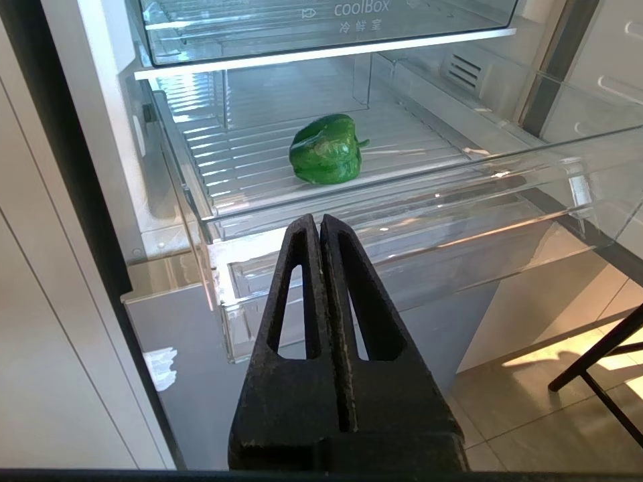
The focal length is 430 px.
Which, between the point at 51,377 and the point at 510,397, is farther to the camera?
the point at 510,397

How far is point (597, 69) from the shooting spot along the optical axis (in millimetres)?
507

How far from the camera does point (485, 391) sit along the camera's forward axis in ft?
4.277

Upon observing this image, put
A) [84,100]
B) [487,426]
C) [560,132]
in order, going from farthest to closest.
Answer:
[487,426]
[560,132]
[84,100]

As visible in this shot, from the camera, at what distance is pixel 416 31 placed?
1.759 ft

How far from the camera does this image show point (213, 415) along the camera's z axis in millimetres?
692

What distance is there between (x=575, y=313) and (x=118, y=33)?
1352 millimetres

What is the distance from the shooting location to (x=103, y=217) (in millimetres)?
500

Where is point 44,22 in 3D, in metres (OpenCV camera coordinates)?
(-0.252, -0.199, 0.373)

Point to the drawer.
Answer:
[623, 181]

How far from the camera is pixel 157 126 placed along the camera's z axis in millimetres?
451

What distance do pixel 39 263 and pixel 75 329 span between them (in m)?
0.128

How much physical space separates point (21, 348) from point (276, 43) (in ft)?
1.704

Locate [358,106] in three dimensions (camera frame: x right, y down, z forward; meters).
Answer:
(0.057, -0.224, 0.734)

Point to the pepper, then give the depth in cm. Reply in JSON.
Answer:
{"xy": [327, 149], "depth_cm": 50.9}

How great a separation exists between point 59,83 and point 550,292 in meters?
1.127

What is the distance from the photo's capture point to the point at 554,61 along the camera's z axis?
21.53 inches

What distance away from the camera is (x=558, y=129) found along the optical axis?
22.35 inches

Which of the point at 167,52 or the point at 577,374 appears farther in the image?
the point at 577,374
